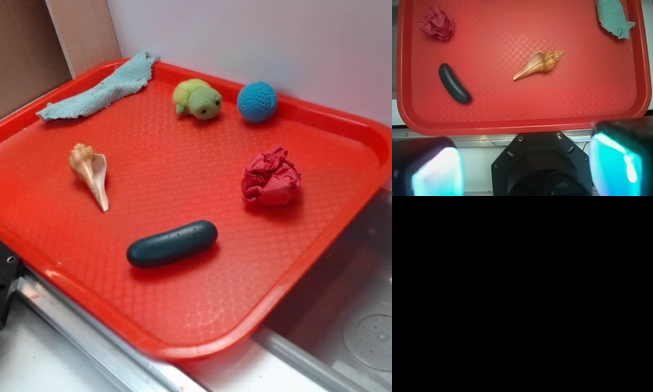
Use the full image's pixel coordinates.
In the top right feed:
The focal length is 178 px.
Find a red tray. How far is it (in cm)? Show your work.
Location: (526, 120)
Edges: (398, 46), (645, 38)
Span in pixels = √((645 - 398)² + (46 - 38)²) = 247 px
Real span ≈ 40.5 cm
Depth = focal length · real span / span in pixels = 178 · 40.5 / 247 = 29.2 cm
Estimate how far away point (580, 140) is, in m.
0.28
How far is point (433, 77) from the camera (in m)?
0.28
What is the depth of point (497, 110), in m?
0.28
